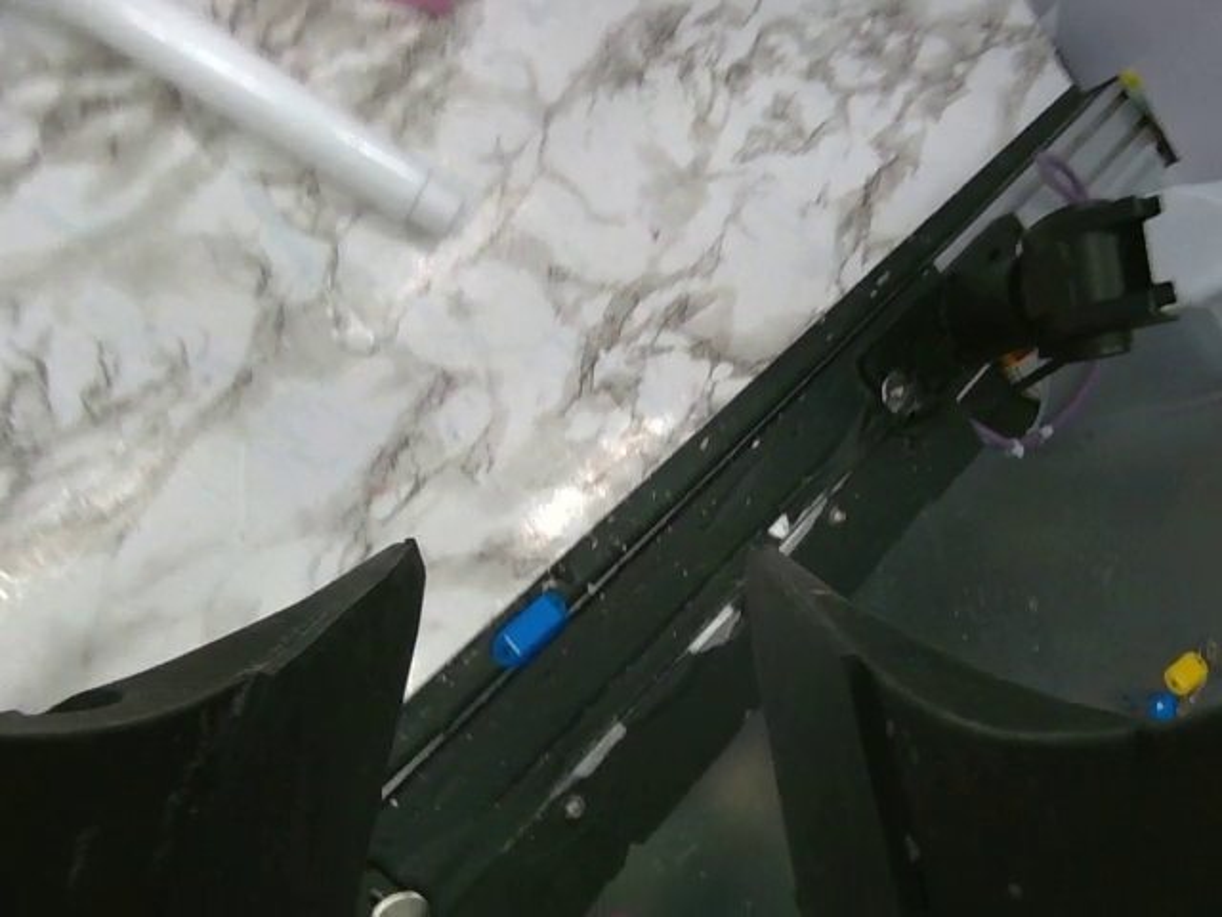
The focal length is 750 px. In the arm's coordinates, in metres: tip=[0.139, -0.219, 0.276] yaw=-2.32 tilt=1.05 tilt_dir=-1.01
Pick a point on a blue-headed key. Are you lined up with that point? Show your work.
Blue-headed key: pixel (529, 627)
Spot straight below the gripper: (404, 560)
Offset right in the picture: about 0.068 m
Offset up in the picture: about -0.036 m
Picture right, in the arm's axes = (cos(yaw), sin(yaw)) = (cos(-2.32), sin(-2.32)) = (-0.681, -0.732)
Picture up, in the arm's axes = (-sin(yaw), cos(yaw)) = (0.732, -0.681)
Move = offset right * picture right + offset up * picture up = 0.068 * (-0.681, -0.732) + (-0.036) * (0.732, -0.681) = (-0.073, -0.025) m
Target = tip + move = (0.139, -0.219) + (-0.073, -0.025) = (0.066, -0.244) m
Length of the move = sqrt((-0.073)^2 + (-0.025)^2) = 0.077 m
Lined up (within 0.02 m)? 0.077 >= 0.02, so no
